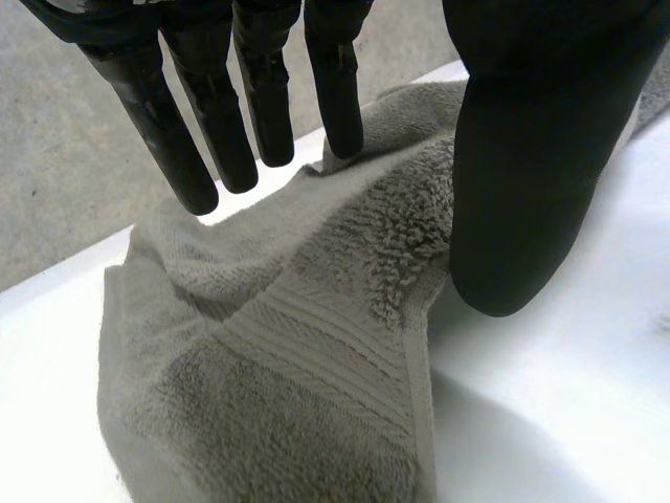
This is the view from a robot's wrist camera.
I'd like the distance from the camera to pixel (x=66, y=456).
19.6 cm
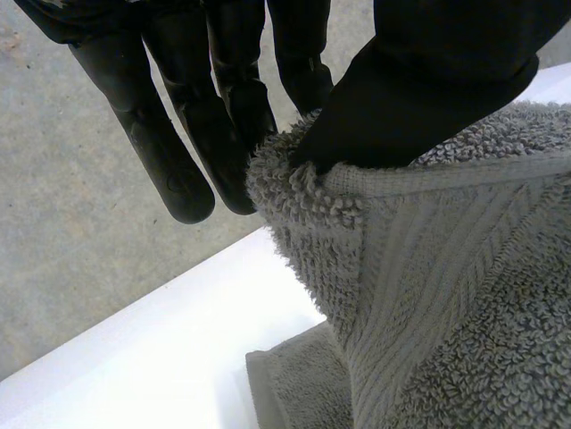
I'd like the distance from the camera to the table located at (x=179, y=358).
33.9 cm
